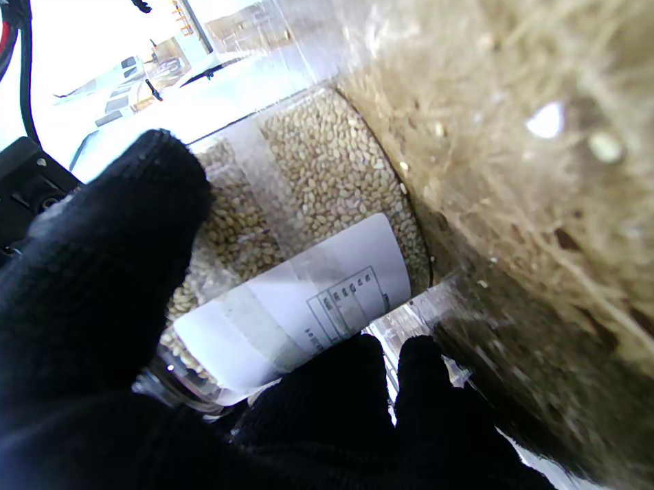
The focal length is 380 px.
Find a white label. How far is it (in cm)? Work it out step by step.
Pixel: (259, 331)
Opposite edges: (200, 363), (400, 254)
Span in the image = sqrt((400 - 200)^2 + (363 - 254)^2) = 228 px
Real span ≈ 6.0 cm
Depth = focal length * real span / span in the image = 380 * 6.0 / 228 = 10.0 cm
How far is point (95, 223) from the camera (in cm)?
6.3
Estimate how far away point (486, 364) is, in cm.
11.3
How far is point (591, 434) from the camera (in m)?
0.07
